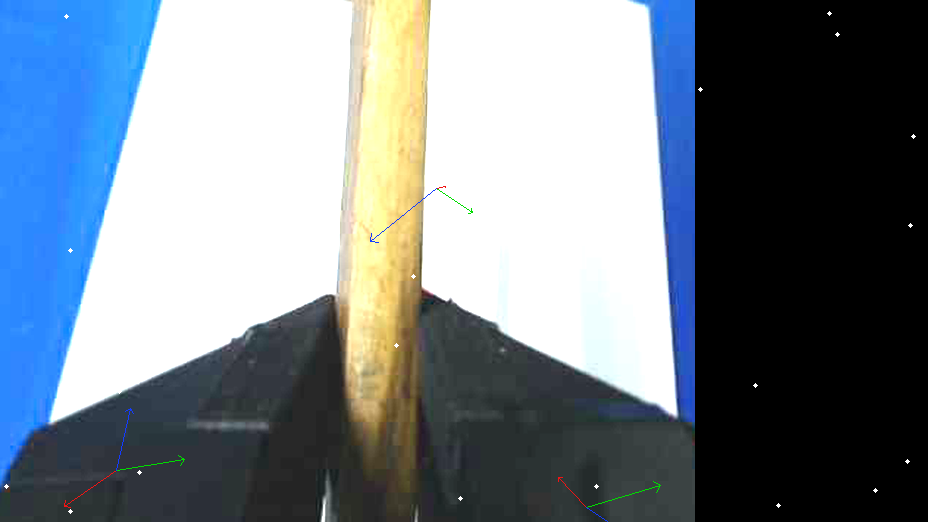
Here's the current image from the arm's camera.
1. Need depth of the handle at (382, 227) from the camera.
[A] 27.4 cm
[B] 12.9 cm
[B]
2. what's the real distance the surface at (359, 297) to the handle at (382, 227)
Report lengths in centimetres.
1.0 cm
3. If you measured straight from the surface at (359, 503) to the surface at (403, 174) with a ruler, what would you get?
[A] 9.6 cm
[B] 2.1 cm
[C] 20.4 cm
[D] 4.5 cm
[D]
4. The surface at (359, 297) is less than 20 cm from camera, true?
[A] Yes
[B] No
[A]
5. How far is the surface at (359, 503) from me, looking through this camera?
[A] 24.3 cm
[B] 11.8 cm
[B]
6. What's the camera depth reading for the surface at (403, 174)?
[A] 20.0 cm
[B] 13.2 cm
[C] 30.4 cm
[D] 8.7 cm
[B]
